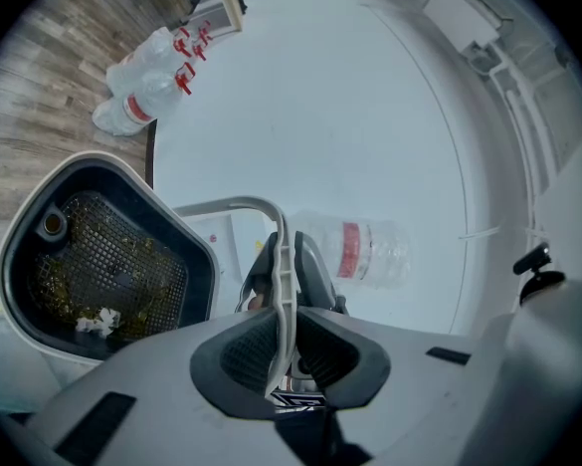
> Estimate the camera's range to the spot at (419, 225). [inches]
23.6 in
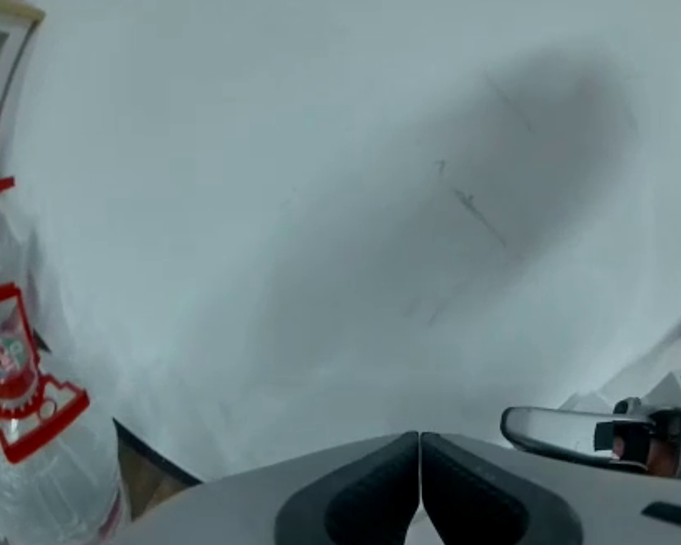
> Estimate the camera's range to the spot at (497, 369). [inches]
12.2 in
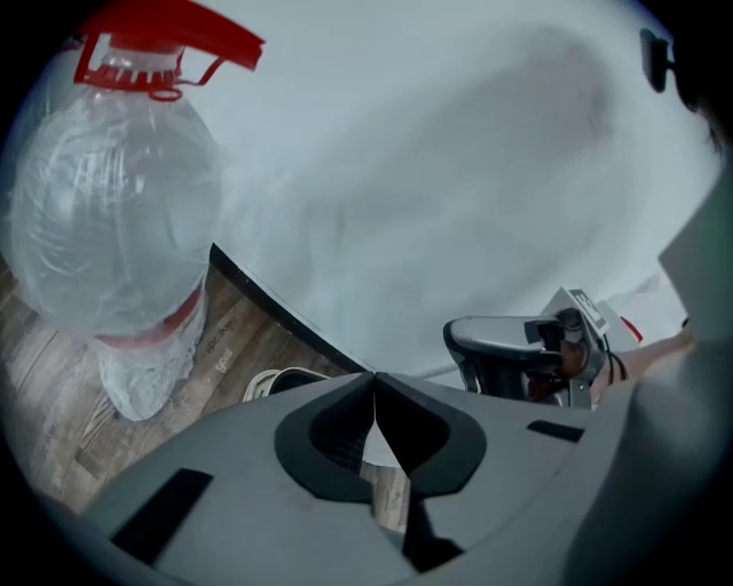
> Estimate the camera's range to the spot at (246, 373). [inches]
14.5 in
